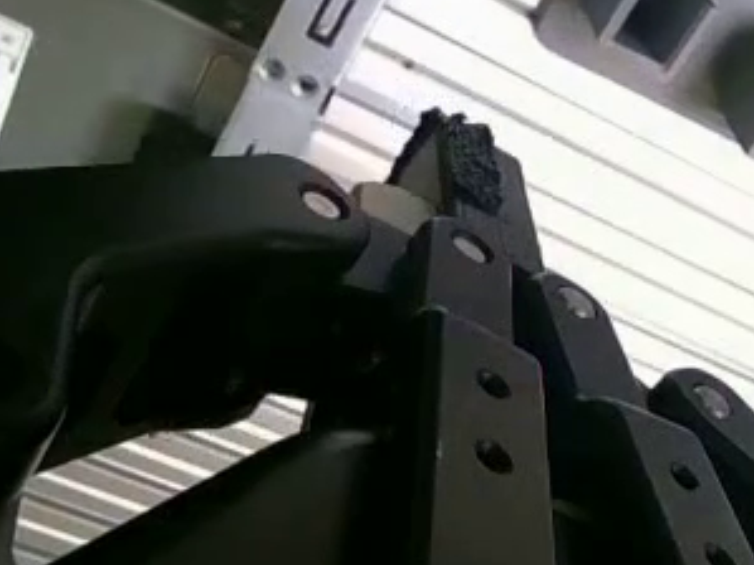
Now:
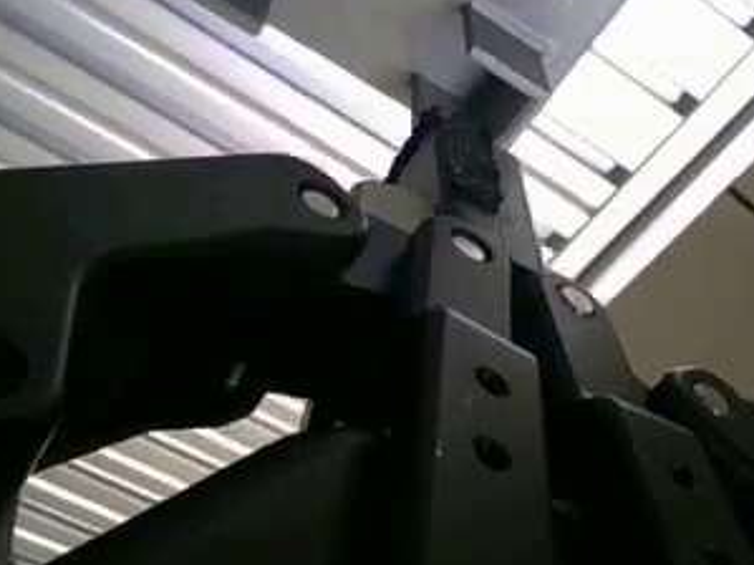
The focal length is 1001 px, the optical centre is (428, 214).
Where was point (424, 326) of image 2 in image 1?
on the gripper
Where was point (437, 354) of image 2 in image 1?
on the gripper
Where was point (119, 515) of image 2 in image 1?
out of view
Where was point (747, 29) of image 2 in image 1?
out of view
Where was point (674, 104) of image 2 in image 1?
out of view
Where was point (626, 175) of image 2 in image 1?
out of view
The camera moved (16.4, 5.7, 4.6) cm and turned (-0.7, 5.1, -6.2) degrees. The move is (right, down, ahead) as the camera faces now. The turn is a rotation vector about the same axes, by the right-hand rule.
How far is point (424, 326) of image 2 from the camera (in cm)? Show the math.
Same point in image 1: it moves with the camera, so can't triangulate
Depth by eye ≈ 9.7 cm
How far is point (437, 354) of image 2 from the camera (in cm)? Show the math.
Same point in image 1: it moves with the camera, so can't triangulate
Depth by eye ≈ 9.2 cm
